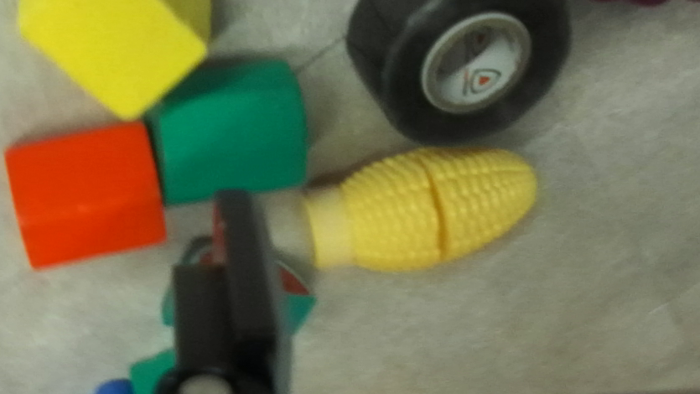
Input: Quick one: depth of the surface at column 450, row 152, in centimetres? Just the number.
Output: 30.1
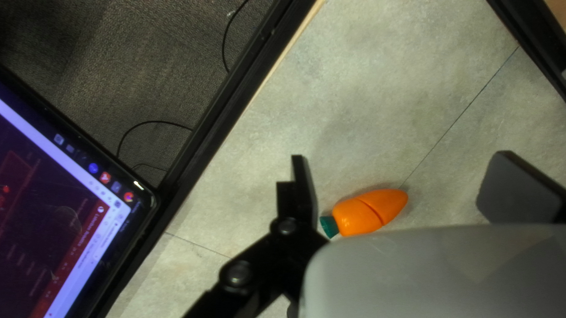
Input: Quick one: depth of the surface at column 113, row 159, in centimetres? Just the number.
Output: 23.8
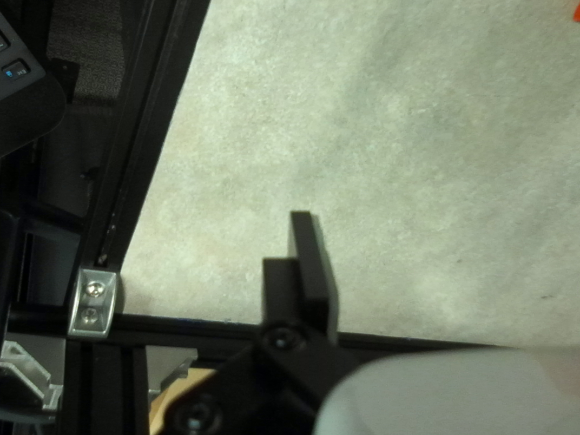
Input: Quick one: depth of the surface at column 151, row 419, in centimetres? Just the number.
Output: 27.8
